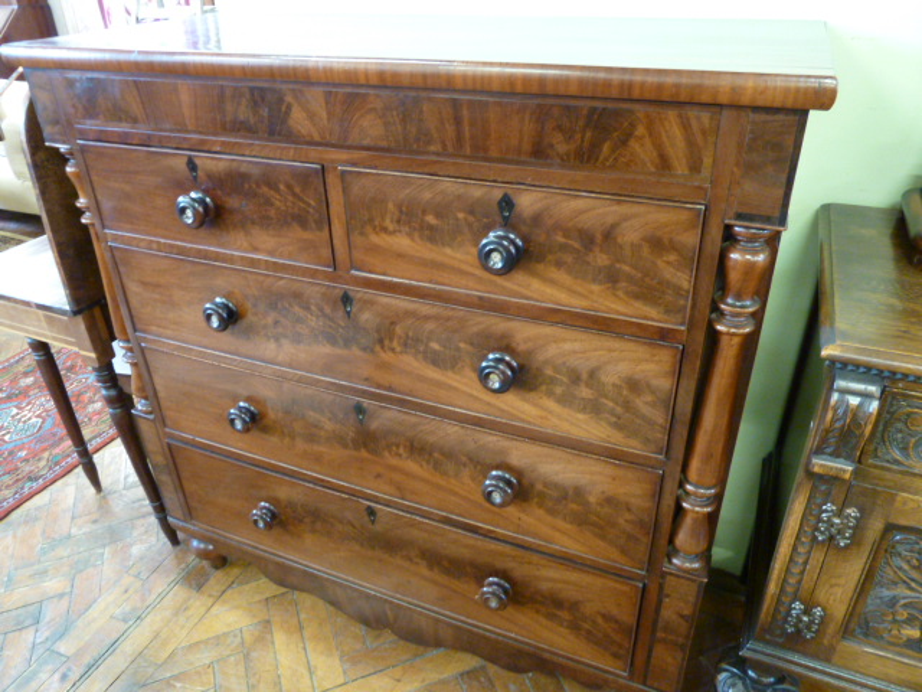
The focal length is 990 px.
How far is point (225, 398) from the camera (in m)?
1.859
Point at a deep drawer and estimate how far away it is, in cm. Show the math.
Pixel: (417, 346)
Edges: (123, 281), (672, 402)
Apparent size = √((672 − 123)² + (402 − 281)²) = 562 px
Actual size ≈ 91.0 cm
Distance = focal length × actual size / apparent size = 990 × 91.0 / 562 = 160.3 cm
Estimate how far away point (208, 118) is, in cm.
152.9
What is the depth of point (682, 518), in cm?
156.6
